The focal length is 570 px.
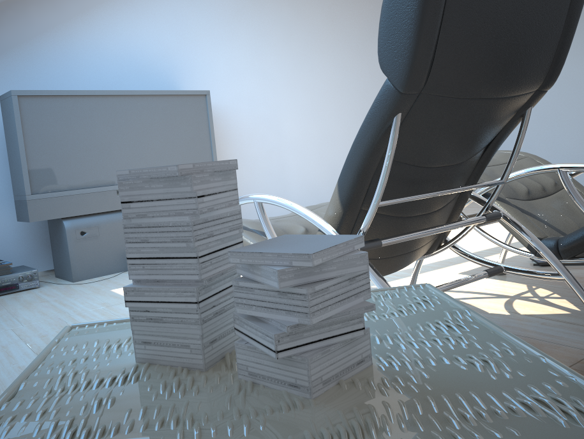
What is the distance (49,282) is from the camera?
4375mm

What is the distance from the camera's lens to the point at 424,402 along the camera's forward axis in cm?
64

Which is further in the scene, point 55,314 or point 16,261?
point 16,261

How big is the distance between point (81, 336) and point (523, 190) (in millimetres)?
2166

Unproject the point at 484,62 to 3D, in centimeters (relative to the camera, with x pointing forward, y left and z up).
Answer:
(157, -53, 43)

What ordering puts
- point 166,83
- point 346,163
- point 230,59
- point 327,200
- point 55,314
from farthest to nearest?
1. point 327,200
2. point 230,59
3. point 166,83
4. point 55,314
5. point 346,163

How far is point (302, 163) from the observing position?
20.5 feet

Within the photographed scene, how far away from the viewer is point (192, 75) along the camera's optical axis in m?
5.41

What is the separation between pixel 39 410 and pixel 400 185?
4.29 ft

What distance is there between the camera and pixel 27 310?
3494 mm

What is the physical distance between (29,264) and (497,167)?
370 cm

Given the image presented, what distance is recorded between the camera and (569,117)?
695 centimetres

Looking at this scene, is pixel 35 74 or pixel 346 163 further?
pixel 35 74

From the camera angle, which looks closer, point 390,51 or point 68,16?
point 390,51

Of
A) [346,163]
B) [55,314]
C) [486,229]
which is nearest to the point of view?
[346,163]

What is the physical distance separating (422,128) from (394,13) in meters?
0.34

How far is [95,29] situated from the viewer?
4.85 metres

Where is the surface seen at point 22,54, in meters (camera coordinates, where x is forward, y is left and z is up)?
(4.51, 2.18, 1.33)

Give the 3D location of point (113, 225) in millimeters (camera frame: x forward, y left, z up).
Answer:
(4472, 1415, -45)

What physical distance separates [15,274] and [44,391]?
3.66 meters

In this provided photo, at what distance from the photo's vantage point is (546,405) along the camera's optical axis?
62 centimetres

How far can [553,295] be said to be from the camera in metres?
2.78

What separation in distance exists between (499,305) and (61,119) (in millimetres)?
3325
